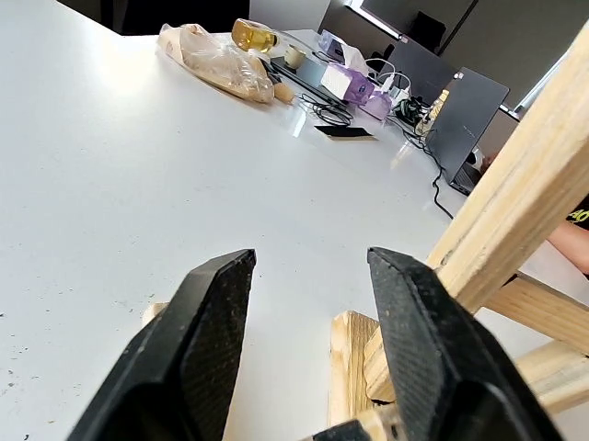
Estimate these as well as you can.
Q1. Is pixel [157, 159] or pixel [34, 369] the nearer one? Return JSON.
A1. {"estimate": "pixel [34, 369]"}

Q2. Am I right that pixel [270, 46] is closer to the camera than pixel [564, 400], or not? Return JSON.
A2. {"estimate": false}

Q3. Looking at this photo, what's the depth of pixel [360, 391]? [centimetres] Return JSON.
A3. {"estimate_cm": 18.8}

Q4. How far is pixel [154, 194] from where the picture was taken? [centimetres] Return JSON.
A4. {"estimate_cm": 25.3}

